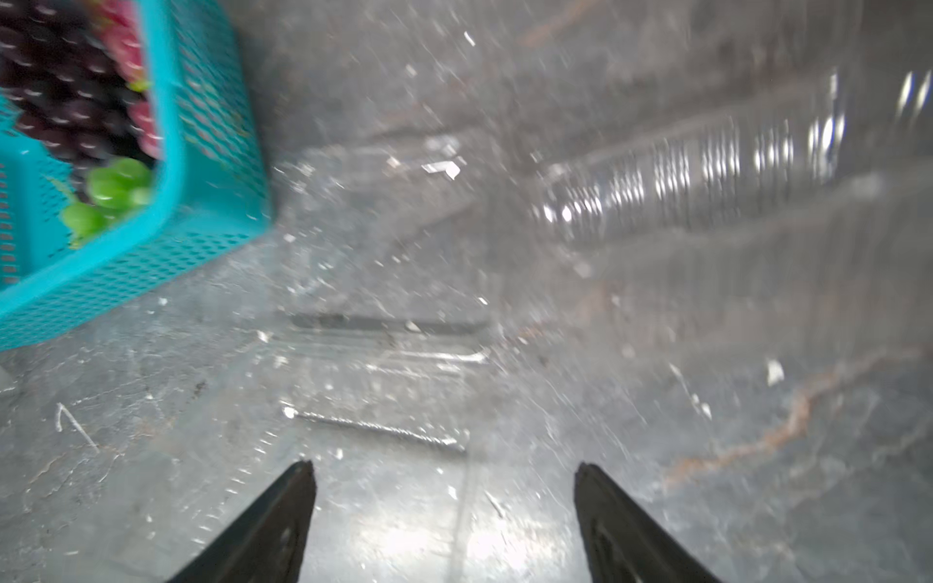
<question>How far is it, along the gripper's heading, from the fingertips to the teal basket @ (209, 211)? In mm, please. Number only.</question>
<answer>122</answer>
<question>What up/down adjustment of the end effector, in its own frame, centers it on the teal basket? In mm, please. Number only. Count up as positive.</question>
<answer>+43</answer>
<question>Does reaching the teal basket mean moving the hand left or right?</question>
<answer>left</answer>
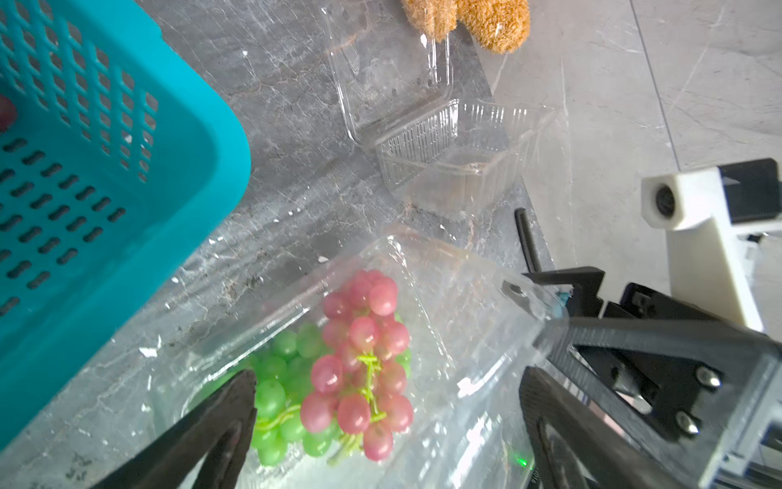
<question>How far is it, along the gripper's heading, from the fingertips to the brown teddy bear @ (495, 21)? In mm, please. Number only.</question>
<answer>377</answer>
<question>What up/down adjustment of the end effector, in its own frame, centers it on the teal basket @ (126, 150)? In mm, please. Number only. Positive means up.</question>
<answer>+58</answer>
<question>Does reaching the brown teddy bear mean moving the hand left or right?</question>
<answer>right</answer>
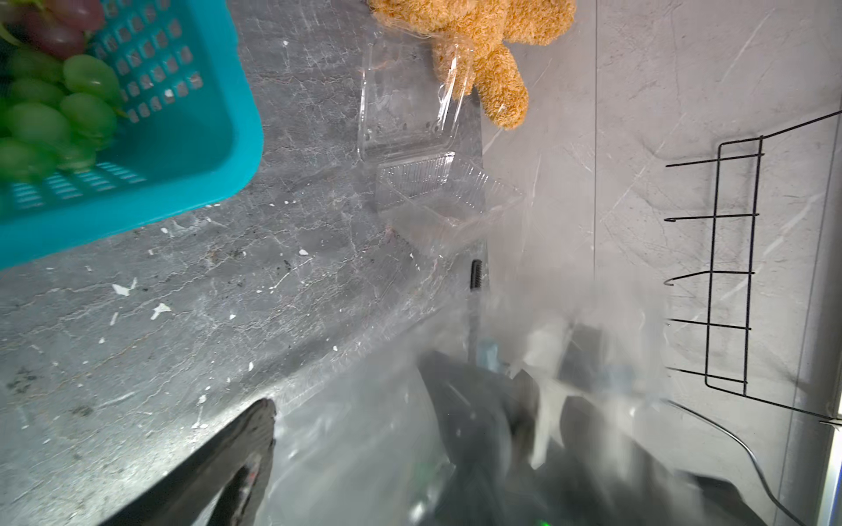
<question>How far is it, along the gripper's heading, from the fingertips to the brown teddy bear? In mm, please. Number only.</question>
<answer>405</answer>
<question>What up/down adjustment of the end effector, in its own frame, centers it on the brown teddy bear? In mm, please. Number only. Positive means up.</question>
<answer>+164</answer>
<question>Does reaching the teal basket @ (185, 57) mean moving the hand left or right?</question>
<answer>left</answer>
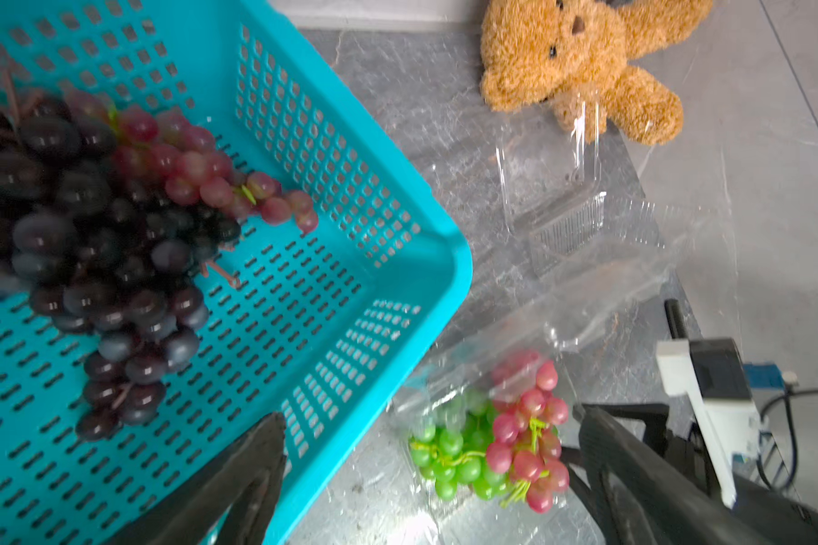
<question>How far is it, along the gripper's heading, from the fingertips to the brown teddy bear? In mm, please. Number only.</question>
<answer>339</answer>
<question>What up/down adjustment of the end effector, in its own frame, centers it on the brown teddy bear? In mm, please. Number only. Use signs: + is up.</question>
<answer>+133</answer>
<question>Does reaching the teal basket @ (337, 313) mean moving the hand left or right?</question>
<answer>left</answer>
